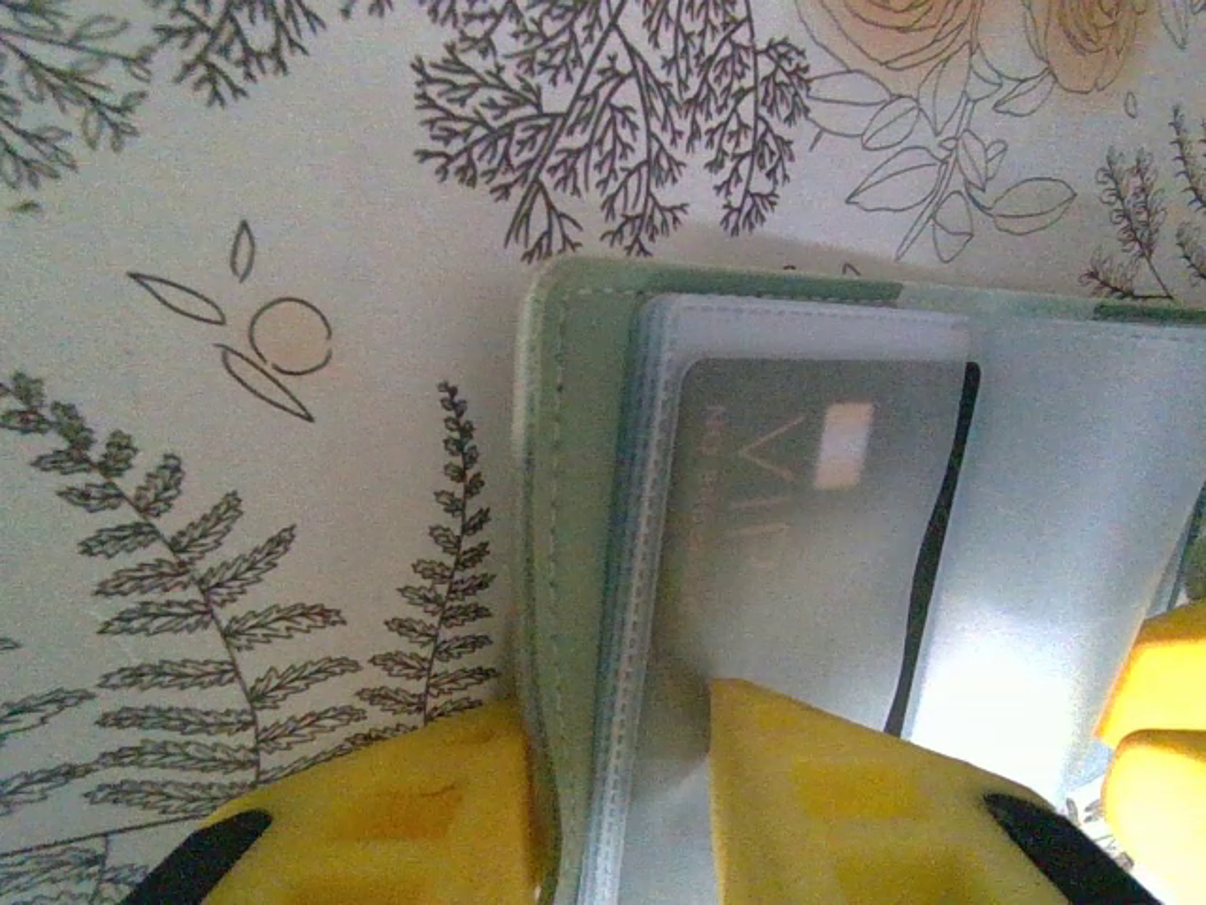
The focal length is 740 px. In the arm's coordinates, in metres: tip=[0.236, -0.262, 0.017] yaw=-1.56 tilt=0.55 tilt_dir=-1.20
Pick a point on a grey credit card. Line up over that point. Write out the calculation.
Grey credit card: at (792, 547)
Going straight down, the gripper lands at: (623, 722)
Gap right in the image: about 0.022 m
Gap up in the image: about 0.021 m
Image right, in the arm's axes = (cos(yaw), sin(yaw)) = (cos(-1.56), sin(-1.56)) = (0.011, -1.000)
Image up, in the arm's axes = (-sin(yaw), cos(yaw)) = (1.000, 0.011)
Move = gap right * image right + gap up * image up = 0.022 * (0.011, -1.000) + 0.021 * (1.000, 0.011) = (0.021, -0.022) m
Goal = tip + move = (0.236, -0.262) + (0.021, -0.022) = (0.257, -0.284) m
Length of the move = sqrt(0.021^2 + (-0.022)^2) = 0.030 m
Lined up to begin with (within 0.02 m)? 0.030 >= 0.02, so no
